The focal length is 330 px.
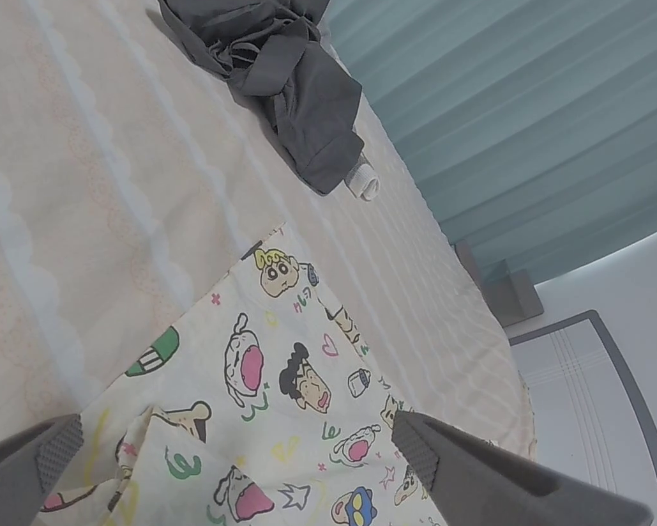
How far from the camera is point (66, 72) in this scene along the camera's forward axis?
0.508ft

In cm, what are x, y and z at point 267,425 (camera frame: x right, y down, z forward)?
(-3.4, 10.2, 19.5)

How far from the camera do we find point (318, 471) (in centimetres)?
22.0

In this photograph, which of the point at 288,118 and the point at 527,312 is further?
the point at 527,312

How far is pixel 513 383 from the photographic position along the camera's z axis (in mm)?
733

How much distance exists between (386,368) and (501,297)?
4.389 ft

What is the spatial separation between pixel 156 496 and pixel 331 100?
39.2cm

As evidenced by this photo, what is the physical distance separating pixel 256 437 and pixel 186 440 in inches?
2.56

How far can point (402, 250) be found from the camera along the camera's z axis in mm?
643

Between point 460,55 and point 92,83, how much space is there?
1.413 m

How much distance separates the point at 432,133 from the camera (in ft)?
4.496

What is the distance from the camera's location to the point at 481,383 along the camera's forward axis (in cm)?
67.0

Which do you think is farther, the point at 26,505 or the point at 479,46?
the point at 479,46

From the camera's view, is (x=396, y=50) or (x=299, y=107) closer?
(x=299, y=107)

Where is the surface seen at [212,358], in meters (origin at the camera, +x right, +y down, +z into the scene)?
(-0.065, 0.056, 0.178)

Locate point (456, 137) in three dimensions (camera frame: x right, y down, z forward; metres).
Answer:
(0.554, -0.516, 1.359)

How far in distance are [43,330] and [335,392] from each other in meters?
0.225

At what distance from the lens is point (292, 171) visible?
0.372 metres

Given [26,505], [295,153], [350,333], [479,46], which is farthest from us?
[479,46]

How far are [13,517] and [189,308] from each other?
0.461 feet

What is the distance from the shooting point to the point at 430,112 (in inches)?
52.33

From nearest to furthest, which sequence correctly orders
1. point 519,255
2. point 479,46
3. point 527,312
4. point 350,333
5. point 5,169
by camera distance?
point 5,169 < point 350,333 < point 479,46 < point 527,312 < point 519,255

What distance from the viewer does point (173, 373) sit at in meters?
0.150
